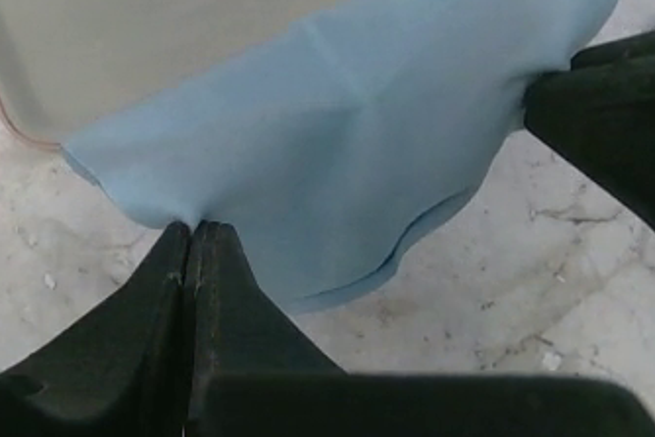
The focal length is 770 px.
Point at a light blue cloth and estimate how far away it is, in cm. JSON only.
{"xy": [336, 140], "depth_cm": 15.7}
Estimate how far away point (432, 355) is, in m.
0.230
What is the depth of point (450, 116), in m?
0.158
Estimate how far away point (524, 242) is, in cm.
23.5
